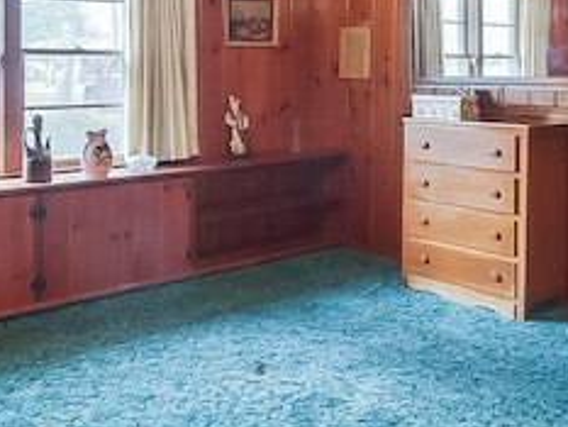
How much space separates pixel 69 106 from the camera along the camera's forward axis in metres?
4.27

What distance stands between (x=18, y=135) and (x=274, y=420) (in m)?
2.15

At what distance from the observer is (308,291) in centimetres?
431

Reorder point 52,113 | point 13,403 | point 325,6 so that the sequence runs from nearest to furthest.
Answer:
point 13,403, point 52,113, point 325,6

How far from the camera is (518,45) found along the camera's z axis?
14.0 feet

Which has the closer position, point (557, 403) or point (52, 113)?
point (557, 403)

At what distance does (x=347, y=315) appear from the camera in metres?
3.93

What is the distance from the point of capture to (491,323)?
389 centimetres

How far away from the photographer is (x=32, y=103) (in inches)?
162

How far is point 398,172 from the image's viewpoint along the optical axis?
494cm

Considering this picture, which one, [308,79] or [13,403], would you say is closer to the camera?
[13,403]

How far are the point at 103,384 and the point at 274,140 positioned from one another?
2.56 meters

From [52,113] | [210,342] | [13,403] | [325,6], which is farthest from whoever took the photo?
[325,6]

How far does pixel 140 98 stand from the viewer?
171 inches

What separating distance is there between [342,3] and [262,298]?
6.85ft

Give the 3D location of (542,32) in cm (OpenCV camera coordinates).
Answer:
(135, -96, 414)

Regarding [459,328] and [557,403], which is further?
[459,328]

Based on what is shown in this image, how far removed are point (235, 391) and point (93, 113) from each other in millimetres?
2032

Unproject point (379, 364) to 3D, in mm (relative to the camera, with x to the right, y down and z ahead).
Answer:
(373, 594, 3327)

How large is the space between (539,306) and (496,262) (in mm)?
321

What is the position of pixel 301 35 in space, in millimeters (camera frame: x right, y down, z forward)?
(110, -1228, 5259)

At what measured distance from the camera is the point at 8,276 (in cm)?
374

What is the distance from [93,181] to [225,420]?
1654 mm
